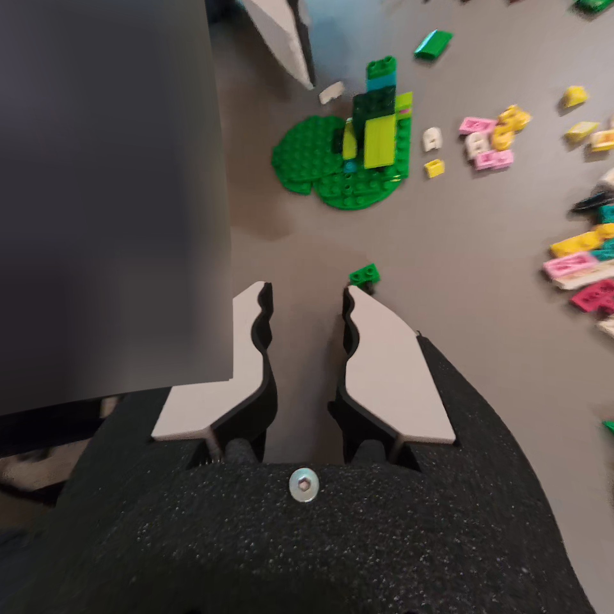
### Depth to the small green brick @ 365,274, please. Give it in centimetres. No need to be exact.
15 cm.

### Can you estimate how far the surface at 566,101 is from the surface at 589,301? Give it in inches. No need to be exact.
4 in.

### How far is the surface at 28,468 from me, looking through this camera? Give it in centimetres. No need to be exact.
69 cm.

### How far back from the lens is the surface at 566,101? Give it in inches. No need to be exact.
5 in.

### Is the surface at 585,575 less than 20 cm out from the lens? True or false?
True.

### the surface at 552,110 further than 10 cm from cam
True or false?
True.

